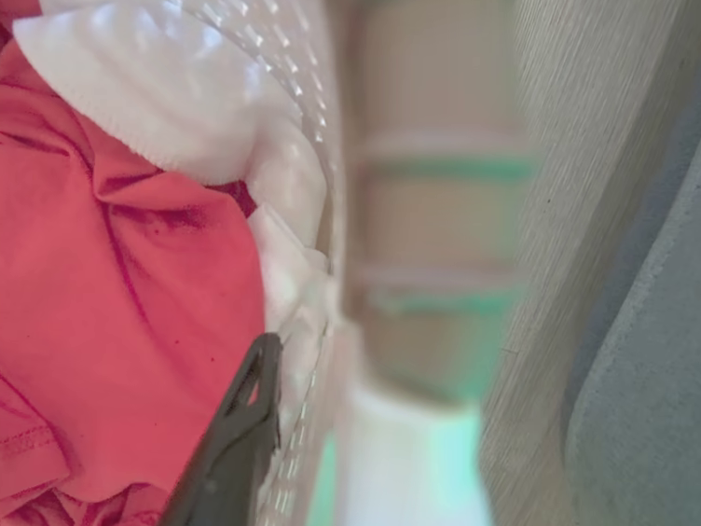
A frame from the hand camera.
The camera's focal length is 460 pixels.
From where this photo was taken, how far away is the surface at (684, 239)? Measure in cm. 24 centimeters
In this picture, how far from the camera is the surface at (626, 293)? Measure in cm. 26 centimeters
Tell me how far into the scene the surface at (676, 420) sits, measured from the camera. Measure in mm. 202 millimeters
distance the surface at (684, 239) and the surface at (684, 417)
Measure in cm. 9 centimeters
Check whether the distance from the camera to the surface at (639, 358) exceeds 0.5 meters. no
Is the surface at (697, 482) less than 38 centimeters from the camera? yes
